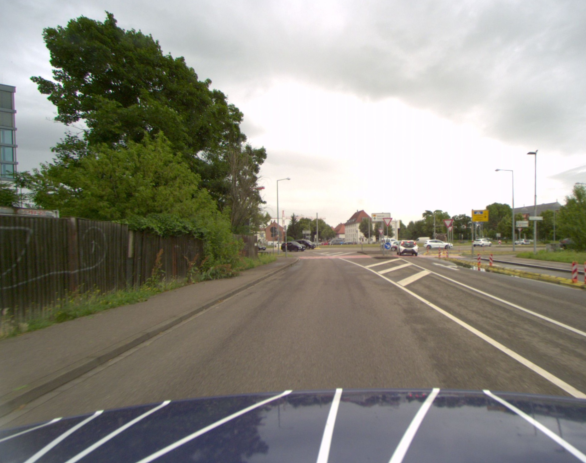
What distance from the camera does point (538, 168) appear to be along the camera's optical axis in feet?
63.7

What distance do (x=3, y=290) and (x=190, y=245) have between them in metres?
6.58

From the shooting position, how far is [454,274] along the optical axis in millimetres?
11622

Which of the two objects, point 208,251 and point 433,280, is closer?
point 433,280

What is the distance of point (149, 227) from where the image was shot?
30.4 ft

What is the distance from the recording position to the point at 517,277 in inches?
415

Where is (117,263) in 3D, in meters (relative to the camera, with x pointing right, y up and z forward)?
(-4.41, -0.87, 8.27)

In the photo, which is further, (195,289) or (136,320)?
(195,289)

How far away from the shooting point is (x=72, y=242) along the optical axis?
23.3ft

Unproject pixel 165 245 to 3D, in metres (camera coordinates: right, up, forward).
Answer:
(-4.14, -0.52, 10.55)

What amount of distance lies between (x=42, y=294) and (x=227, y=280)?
6.78m

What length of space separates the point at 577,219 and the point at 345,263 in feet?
70.5

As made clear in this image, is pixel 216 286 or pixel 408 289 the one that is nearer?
pixel 408 289

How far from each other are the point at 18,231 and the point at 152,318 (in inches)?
106

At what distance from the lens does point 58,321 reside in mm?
6424

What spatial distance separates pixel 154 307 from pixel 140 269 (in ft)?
5.59

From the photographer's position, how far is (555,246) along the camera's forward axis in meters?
21.9

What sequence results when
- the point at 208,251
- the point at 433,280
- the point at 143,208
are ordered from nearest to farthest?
the point at 433,280, the point at 208,251, the point at 143,208

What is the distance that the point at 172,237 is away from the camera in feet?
34.6

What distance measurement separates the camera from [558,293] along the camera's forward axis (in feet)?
25.5

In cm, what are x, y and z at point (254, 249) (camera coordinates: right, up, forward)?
(-250, -133, 2100)

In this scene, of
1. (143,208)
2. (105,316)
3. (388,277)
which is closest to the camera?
(105,316)

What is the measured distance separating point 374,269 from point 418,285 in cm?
591
